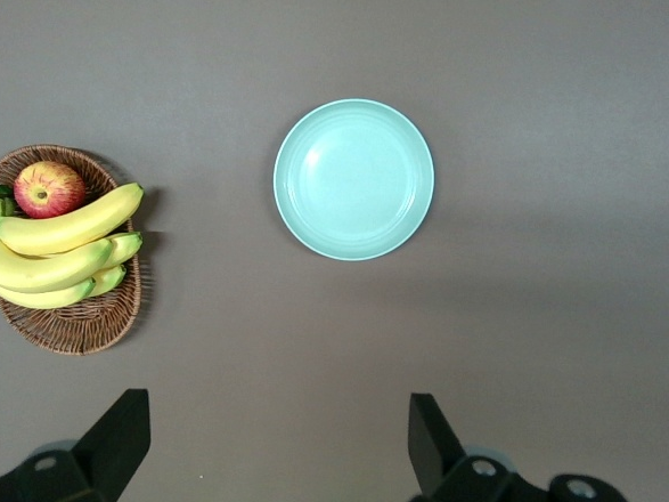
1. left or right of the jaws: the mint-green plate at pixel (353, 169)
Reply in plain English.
Right, that's it.
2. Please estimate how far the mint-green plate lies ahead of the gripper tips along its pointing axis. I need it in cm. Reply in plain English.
About 41.2 centimetres.
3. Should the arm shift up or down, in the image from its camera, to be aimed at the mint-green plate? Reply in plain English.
Needs to go up.
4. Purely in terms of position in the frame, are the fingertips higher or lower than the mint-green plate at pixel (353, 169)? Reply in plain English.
The fingertips are lower in the frame.
